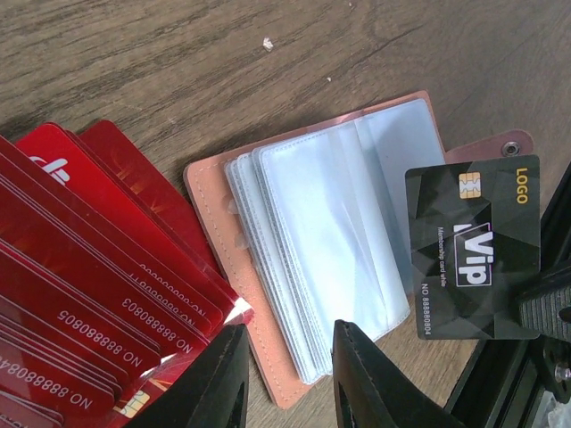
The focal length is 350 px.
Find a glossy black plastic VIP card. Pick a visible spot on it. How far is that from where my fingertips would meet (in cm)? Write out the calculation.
Where the fingertips would meet: at (291, 344), depth ≈ 9.5 cm
Glossy black plastic VIP card: at (473, 209), depth ≈ 14.9 cm
Forward = object depth - fingertip depth = 14.9 - 9.5 = 5.4 cm
Right of the fingertips ≈ 7.9 cm
Down from the fingertips ≈ -3.8 cm
Straight-line distance = √(forward² + right² + down²) = √(5.4² + 7.9² + (-3.8)²) = 10.3 cm
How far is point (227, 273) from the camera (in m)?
0.13
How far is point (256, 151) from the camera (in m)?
0.12
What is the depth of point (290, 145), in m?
0.13
